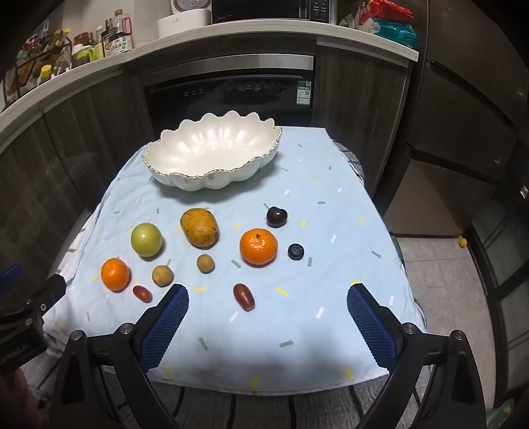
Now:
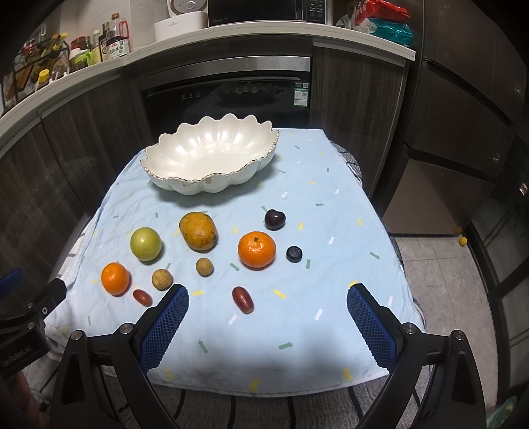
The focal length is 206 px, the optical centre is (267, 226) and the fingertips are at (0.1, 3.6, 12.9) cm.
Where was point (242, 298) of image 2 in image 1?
[243, 295]
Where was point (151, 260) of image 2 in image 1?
[151, 256]
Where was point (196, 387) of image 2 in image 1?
[196, 385]
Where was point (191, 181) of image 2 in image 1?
[193, 177]
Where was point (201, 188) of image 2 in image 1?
[204, 185]
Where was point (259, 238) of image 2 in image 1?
[261, 235]
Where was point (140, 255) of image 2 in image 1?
[140, 251]
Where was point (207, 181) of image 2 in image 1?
[210, 177]
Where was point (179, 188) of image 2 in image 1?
[181, 184]
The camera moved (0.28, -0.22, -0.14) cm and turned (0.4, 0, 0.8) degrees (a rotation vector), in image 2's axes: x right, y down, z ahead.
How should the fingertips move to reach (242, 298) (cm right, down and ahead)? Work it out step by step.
Same point in image 1: (243, 295)
Lens distortion: small
Without the rotation = (243, 295) rotated by (-0.4, 0, -0.8) degrees = (244, 297)
Disparity in x = 244 - 242 = 2 px, too small to triangulate
Estimated depth ≈ 21.6 cm
Right of the camera ≈ -2.7 cm
Down from the camera ≈ 7.9 cm
Offset = (right, down, depth) - fingertips = (-2.7, 7.9, 21.6) - (0.1, 3.6, 12.9) = (-2.8, 4.3, 8.7) cm
If I closed now, would that point be between the fingertips? no
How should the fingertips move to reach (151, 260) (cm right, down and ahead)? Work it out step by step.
Same point in image 1: (151, 256)
Lens distortion: too large to triangulate
Estimated depth ≈ 25.2 cm
Right of the camera ≈ -16.2 cm
Down from the camera ≈ 4.7 cm
Offset = (right, down, depth) - fingertips = (-16.2, 4.7, 25.2) - (0.1, 3.6, 12.9) = (-16.3, 1.1, 12.3) cm
If I closed now, would that point be between the fingertips? no
